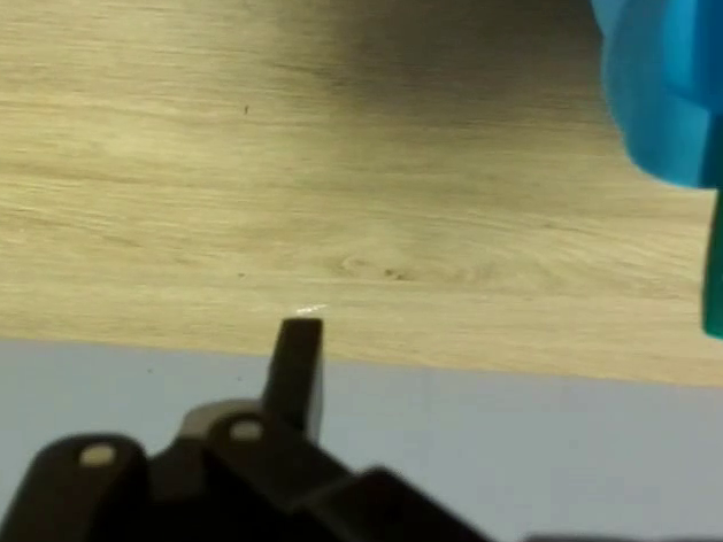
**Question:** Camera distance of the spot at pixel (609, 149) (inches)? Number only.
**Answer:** 12.2

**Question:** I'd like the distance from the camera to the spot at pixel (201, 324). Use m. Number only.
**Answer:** 0.434

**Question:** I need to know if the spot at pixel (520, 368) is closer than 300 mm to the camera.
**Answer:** no

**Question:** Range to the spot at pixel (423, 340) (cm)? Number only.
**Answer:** 43.8

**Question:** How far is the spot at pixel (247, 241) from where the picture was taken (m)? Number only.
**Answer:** 0.372

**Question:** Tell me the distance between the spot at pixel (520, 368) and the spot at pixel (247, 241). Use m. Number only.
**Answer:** 0.175

